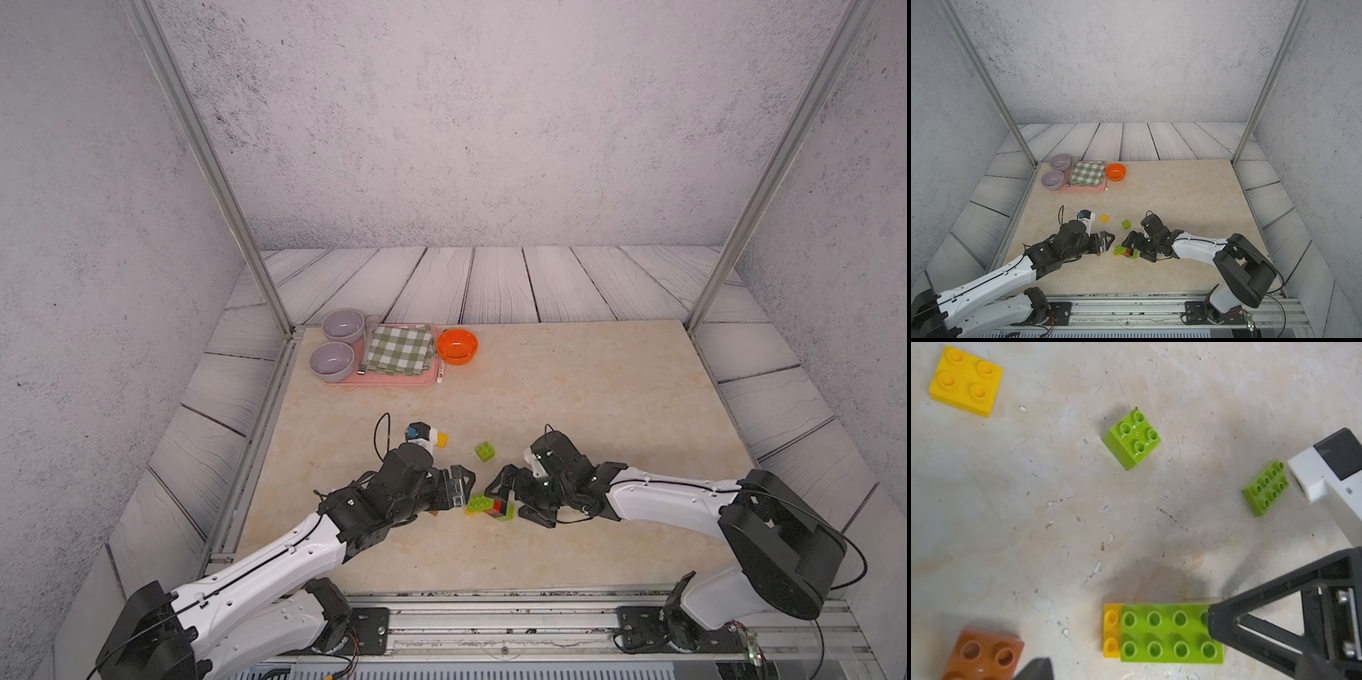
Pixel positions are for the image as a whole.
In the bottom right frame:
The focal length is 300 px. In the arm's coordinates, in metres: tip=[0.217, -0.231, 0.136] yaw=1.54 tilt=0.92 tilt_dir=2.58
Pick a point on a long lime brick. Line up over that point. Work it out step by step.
Long lime brick: pixel (1170, 632)
Where the gripper would land: (1062, 628)
Error right in the picture ~ 0.057 m
Error up in the picture ~ -0.002 m
Picture right, in the arm's axes = (cos(yaw), sin(yaw)) = (cos(1.54), sin(1.54)) = (0.031, 1.000)
Picture up, in the arm's axes = (-sin(yaw), cos(yaw)) = (-1.000, 0.031)
Move = error right * picture right + error up * picture up = 0.057 * (0.031, 1.000) + (-0.002) * (-1.000, 0.031) = (0.004, 0.057) m
Target = tip + move = (0.217, -0.231) + (0.004, 0.057) = (0.221, -0.174) m
Length of the move = sqrt(0.004**2 + 0.057**2) = 0.057 m
Lined up already (within 0.02 m)? 0.057 >= 0.02, so no
